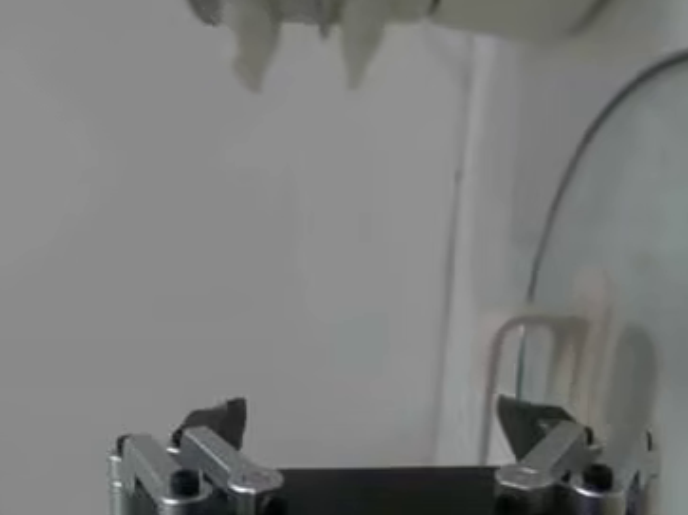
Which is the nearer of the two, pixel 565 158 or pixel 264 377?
pixel 565 158

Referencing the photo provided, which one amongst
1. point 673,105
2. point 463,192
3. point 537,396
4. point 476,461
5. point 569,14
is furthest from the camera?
point 463,192

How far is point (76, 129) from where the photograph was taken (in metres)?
0.65

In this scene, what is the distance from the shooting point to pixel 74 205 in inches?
25.99

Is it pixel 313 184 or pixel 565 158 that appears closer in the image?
pixel 565 158

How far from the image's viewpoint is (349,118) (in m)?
0.66

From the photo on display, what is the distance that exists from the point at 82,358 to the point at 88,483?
0.468ft

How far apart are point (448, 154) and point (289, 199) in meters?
0.17

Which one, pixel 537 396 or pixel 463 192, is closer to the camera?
pixel 537 396

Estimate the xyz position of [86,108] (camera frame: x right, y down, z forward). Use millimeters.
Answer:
(-270, -156, 650)

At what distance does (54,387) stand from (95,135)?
0.28 meters

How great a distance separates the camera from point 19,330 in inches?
26.41

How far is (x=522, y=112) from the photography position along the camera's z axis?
1.506 ft

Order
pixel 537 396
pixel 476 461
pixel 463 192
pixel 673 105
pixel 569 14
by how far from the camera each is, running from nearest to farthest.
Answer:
pixel 673 105 → pixel 569 14 → pixel 537 396 → pixel 476 461 → pixel 463 192

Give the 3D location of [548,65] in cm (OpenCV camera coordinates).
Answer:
(13.4, -12.6, 41.0)

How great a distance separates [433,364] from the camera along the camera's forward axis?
2.215 feet

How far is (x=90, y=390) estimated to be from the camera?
2.229 feet

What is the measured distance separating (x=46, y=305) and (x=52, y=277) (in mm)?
32

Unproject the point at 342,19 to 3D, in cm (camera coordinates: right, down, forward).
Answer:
(-0.1, -12.3, 32.4)

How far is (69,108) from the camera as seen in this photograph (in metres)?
0.65

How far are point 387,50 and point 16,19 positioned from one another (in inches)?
15.23

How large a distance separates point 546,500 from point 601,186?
0.19 m

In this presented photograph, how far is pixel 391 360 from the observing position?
2.219ft
